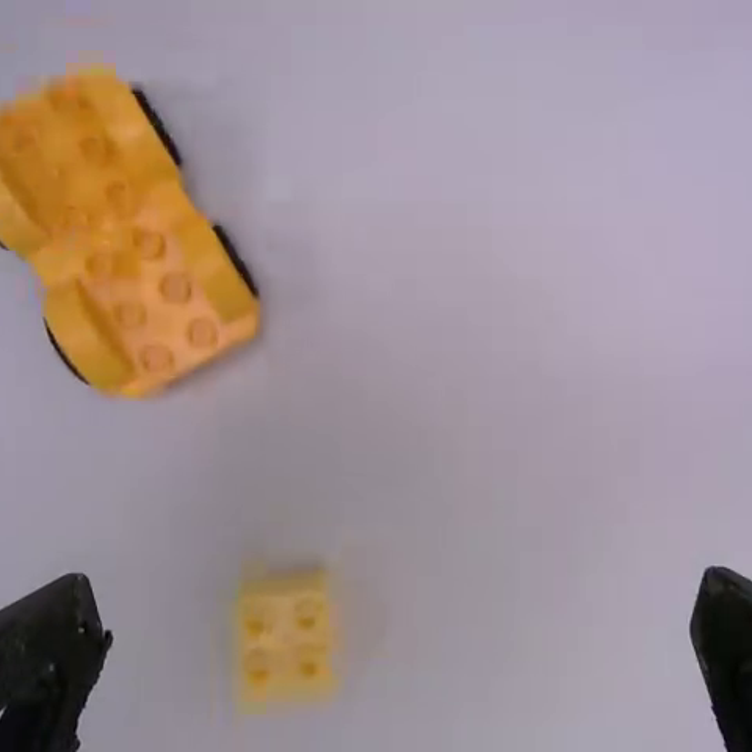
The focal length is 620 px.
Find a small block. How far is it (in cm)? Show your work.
Pixel: (285, 636)
Edges: (284, 569), (287, 701)
Apparent span = sqrt((287 - 284)^2 + (701 - 569)^2) = 132 px
Actual span ≈ 4.2 cm
Distance = focal length * actual span / apparent span = 620 * 4.2 / 132 = 19.7 cm
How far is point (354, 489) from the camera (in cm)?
22.0
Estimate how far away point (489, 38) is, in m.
0.221
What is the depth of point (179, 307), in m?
0.188
